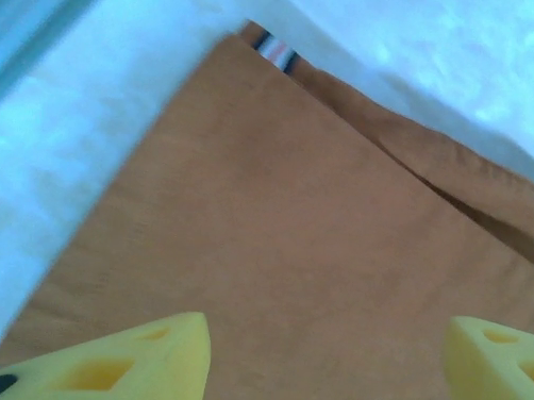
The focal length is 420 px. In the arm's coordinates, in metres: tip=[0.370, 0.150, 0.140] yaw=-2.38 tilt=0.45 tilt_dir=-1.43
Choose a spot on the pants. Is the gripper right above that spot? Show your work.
Pants: at (310, 243)
Spot straight below the gripper: (264, 232)
Offset right in the image: about 0.022 m
Offset up in the image: about -0.006 m
Image right, in the arm's axes = (cos(yaw), sin(yaw)) = (cos(-2.38), sin(-2.38)) = (-0.724, -0.690)
Image up, in the arm's axes = (-sin(yaw), cos(yaw)) = (0.690, -0.724)
Move = offset right * image right + offset up * image up = 0.022 * (-0.724, -0.690) + (-0.006) * (0.690, -0.724) = (-0.020, -0.011) m
Target = tip + move = (0.370, 0.150) + (-0.020, -0.011) = (0.350, 0.139) m
Length of the move = sqrt((-0.020)^2 + (-0.011)^2) = 0.023 m
Lined up (within 0.02 m)? 0.023 >= 0.02, so no
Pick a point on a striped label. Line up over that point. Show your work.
Striped label: at (277, 50)
Spot straight below the gripper: (264, 232)
Offset right in the image: about 0.009 m
Offset up in the image: about 0.087 m
Image right, in the arm's axes = (cos(yaw), sin(yaw)) = (cos(-2.38), sin(-2.38)) = (-0.724, -0.690)
Image up, in the arm's axes = (-sin(yaw), cos(yaw)) = (0.690, -0.724)
Move = offset right * image right + offset up * image up = 0.009 * (-0.724, -0.690) + 0.087 * (0.690, -0.724) = (0.054, -0.069) m
Target = tip + move = (0.370, 0.150) + (0.054, -0.069) = (0.424, 0.081) m
Length of the move = sqrt(0.054^2 + (-0.069)^2) = 0.088 m
Lined up before moving (within 0.02 m)? 0.088 >= 0.02, so no
